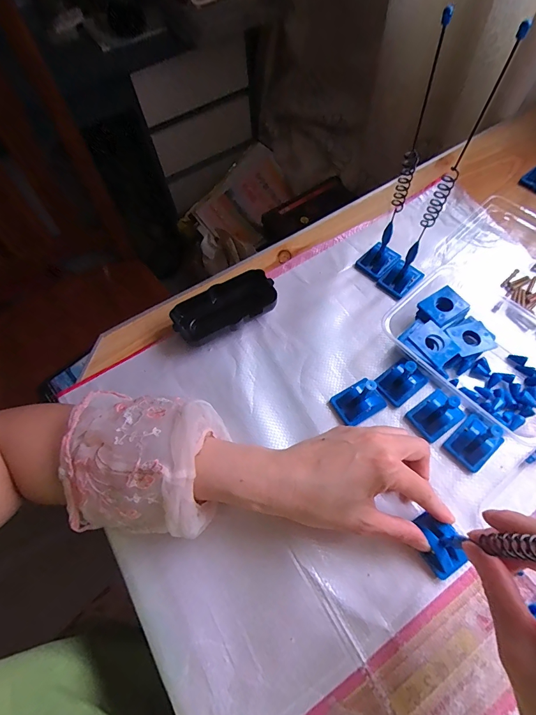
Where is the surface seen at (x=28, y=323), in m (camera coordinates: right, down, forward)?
(-0.576, -0.081, 0.858)

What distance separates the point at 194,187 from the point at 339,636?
1.121 metres

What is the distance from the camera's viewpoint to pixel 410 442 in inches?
11.48

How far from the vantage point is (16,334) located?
2.820ft

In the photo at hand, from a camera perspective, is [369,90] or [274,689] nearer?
[274,689]

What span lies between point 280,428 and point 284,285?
0.544 ft

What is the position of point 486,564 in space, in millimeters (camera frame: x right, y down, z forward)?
(132, 125, 216)

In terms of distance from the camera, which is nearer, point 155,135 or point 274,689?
point 274,689

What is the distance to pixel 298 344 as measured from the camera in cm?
37.5

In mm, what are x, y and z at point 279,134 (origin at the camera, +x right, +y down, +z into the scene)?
(34, -687, 1099)

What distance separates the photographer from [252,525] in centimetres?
29.8

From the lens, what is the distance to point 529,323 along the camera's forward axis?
37.7 cm

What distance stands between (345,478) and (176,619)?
172mm

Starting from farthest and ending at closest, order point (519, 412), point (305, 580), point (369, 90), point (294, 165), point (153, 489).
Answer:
point (294, 165), point (369, 90), point (519, 412), point (305, 580), point (153, 489)

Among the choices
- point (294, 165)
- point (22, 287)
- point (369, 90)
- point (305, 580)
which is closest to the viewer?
point (305, 580)

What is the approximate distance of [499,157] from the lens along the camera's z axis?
19.28 inches

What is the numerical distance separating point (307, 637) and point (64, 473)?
8.46 inches

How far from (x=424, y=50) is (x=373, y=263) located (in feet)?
1.842

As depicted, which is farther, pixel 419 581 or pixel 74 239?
pixel 74 239

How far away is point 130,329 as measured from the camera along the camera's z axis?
393 millimetres

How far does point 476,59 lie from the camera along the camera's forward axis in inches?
22.70

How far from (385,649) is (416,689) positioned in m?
0.028

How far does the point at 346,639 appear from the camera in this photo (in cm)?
26.1
